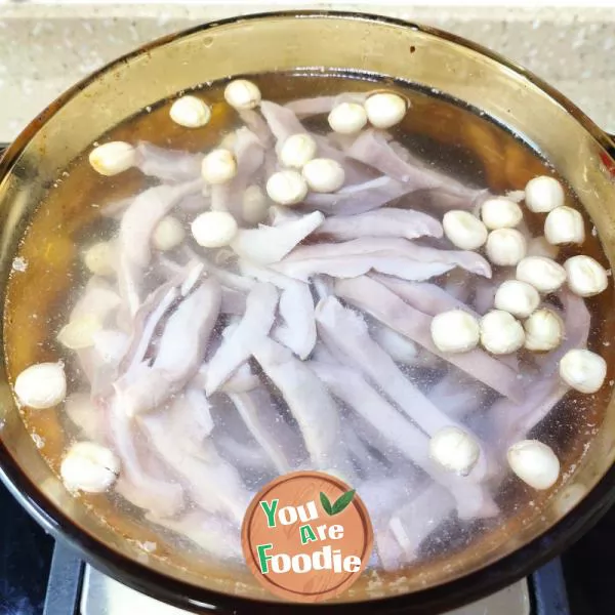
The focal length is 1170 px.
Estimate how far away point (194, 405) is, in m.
0.37
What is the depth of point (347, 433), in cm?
36.5
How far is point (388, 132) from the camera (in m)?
0.43
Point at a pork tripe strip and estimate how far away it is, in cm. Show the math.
Position in the image: (393, 249)
Edges: (296, 247), (489, 265)
Span in pixels = sqrt((489 - 296)**2 + (265 - 247)**2) = 194 px
Actual span ~ 6.5 cm
Depth = focal length * actual span / span in pixels = 1170 * 6.5 / 194 = 39.2 cm
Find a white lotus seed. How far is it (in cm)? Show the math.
Position in the image: (89, 467)
Edges: (59, 468), (119, 467)
Span in pixels = sqrt((119 - 59)**2 + (468 - 467)**2) = 60 px
Actual span ~ 1.8 cm
Depth = focal length * actual span / span in pixels = 1170 * 1.8 / 60 = 35.1 cm
